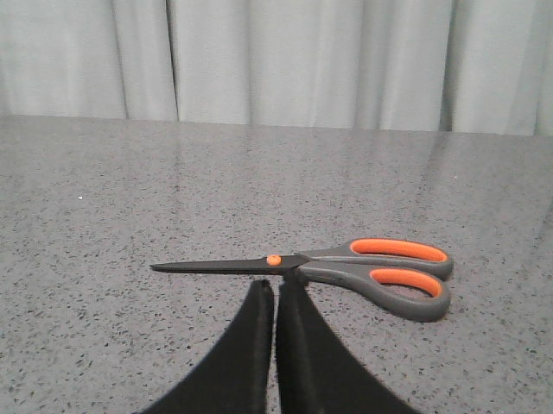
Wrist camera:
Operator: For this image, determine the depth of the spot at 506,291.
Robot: about 0.287 m
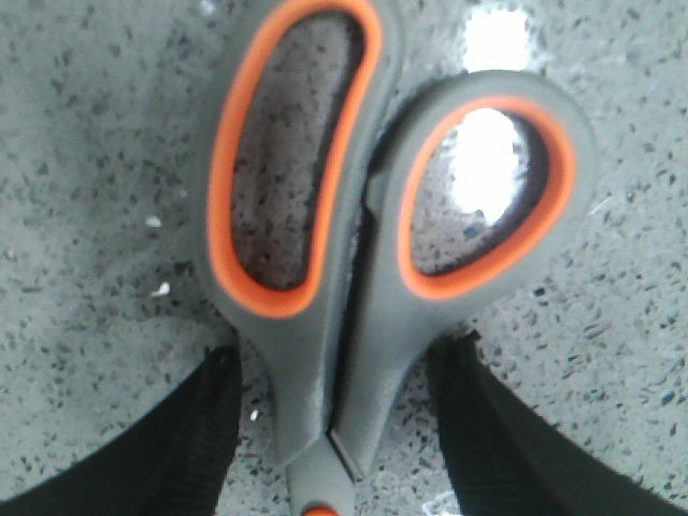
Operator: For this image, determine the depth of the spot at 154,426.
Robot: about 0.081 m
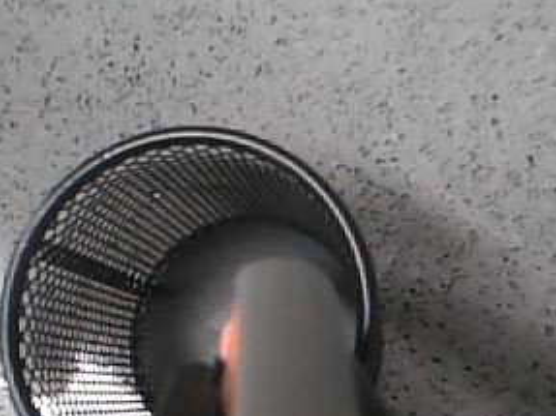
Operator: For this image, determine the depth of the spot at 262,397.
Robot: about 0.087 m
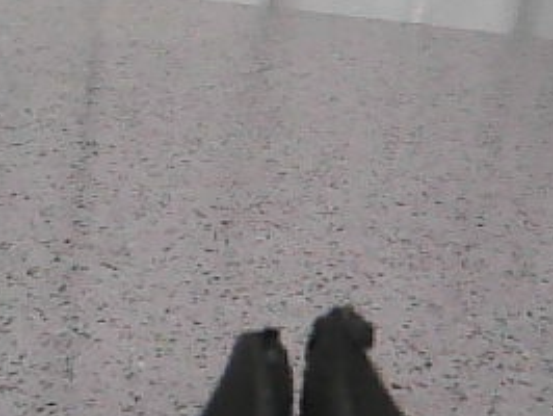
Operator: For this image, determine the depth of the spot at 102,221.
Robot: about 0.363 m
